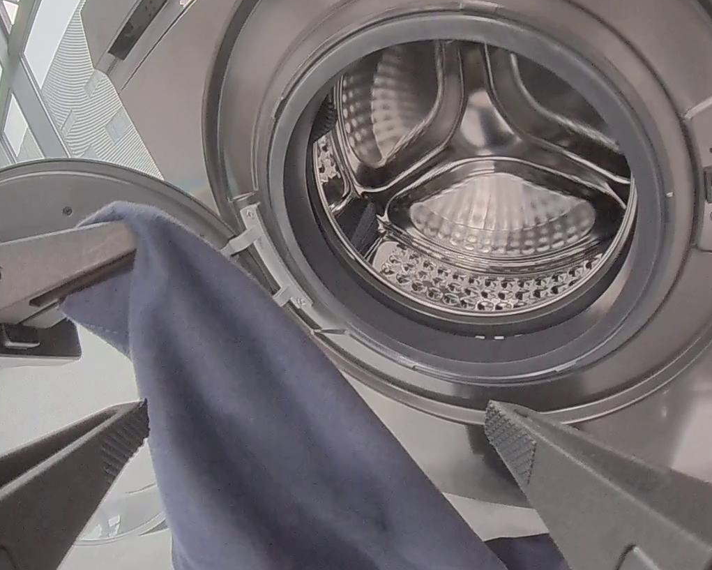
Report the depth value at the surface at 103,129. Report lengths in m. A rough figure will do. About 1.70 meters.
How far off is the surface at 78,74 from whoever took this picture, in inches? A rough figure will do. Around 59 inches.
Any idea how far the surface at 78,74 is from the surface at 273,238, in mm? I'd say 2207 millimeters.
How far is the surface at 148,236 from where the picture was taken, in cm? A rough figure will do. The surface at 148,236 sits about 11 centimeters away.
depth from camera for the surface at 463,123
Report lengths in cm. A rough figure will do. It's roughly 49 centimeters from the lens.
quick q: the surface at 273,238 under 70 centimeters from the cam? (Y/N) Y.
